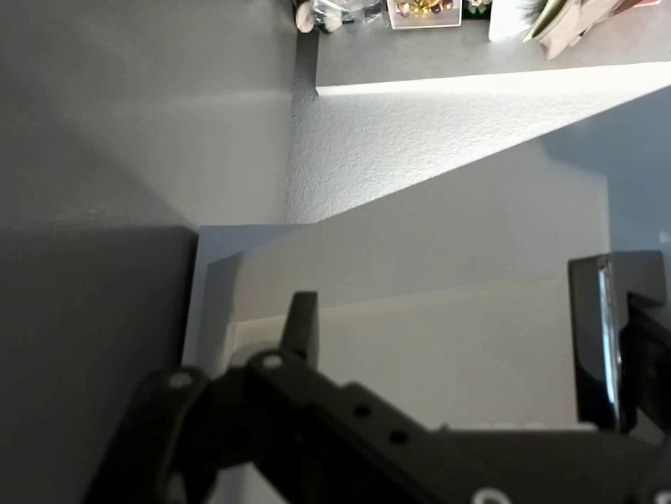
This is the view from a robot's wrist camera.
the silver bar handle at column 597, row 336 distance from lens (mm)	132
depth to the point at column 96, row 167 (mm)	369
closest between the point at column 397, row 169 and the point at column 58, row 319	point at column 58, row 319
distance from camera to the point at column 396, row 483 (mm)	75
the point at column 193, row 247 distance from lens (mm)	502
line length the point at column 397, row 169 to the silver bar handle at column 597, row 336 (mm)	669
